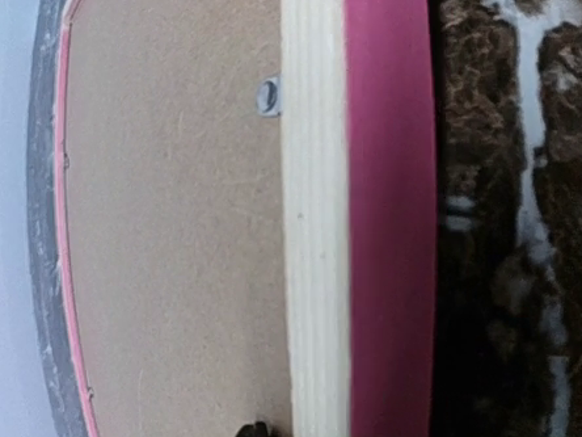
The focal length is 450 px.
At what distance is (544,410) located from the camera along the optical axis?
0.091m

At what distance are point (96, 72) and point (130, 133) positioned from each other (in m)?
0.079

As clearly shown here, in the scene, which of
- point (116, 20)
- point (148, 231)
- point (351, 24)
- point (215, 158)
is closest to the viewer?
point (351, 24)

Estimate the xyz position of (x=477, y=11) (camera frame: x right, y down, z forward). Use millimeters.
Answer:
(45, -51, 96)

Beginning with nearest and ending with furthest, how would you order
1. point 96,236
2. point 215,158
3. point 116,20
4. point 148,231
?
point 215,158 < point 148,231 < point 116,20 < point 96,236

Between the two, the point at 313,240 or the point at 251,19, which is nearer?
the point at 313,240

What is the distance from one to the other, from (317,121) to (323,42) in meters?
0.012

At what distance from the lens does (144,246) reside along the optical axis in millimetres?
167

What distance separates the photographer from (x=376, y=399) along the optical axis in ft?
0.217

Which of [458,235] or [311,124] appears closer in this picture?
[311,124]

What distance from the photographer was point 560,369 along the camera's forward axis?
3.46 inches

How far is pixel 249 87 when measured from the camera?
0.336ft

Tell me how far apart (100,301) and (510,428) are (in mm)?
211

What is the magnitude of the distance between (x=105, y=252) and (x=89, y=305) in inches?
2.46

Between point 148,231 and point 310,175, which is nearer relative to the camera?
point 310,175

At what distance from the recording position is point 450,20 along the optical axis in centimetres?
10.2

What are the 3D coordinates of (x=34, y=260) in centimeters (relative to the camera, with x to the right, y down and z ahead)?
(-33.3, 5.6, 51.9)

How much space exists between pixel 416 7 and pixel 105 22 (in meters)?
0.199

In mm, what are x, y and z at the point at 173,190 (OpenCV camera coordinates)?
(-38, -9, 142)

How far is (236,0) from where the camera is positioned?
10.7cm

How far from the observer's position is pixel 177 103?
138 mm

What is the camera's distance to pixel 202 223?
0.125 meters
